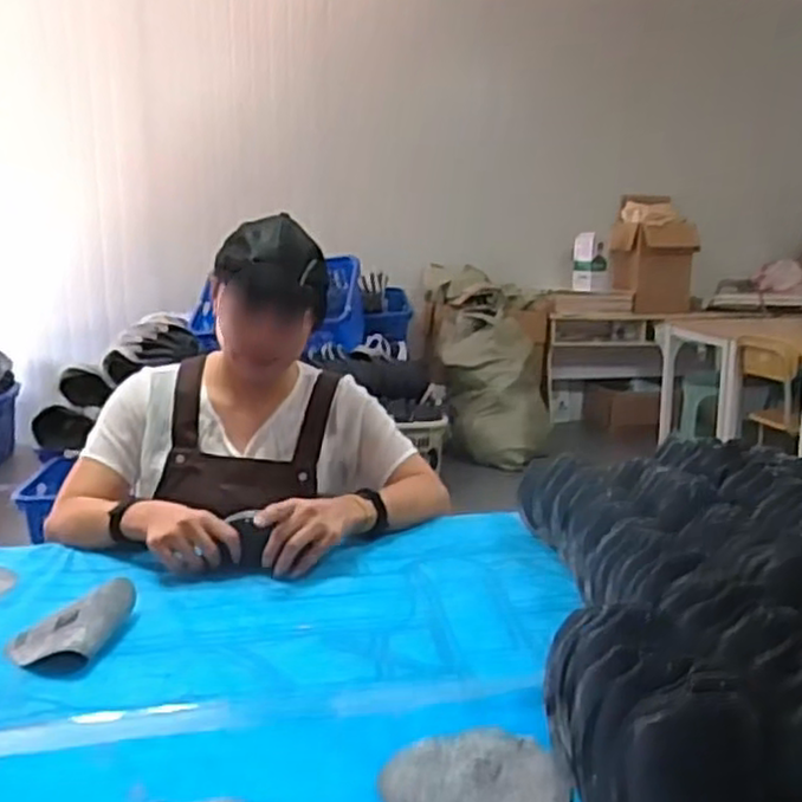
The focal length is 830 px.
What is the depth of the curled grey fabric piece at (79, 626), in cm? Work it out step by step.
Edge pixels: (12, 663), (136, 591)
Physical size ≈ 15.1 cm
Size in the image = sqrt((136 - 12)^2 + (663 - 591)^2) = 143 px
Depth = focal length * physical size / size in the image = 830 * 15.1 / 143 = 87.6 cm
